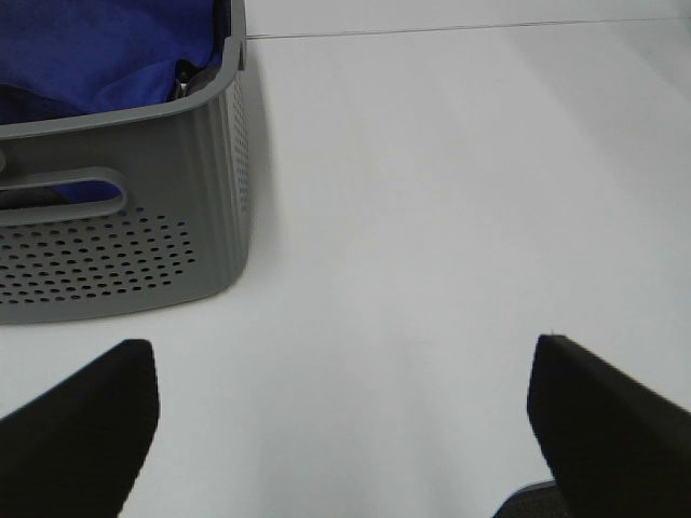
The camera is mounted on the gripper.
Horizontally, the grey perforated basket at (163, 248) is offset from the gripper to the left.
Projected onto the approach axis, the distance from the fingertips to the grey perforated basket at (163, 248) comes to 230 mm.
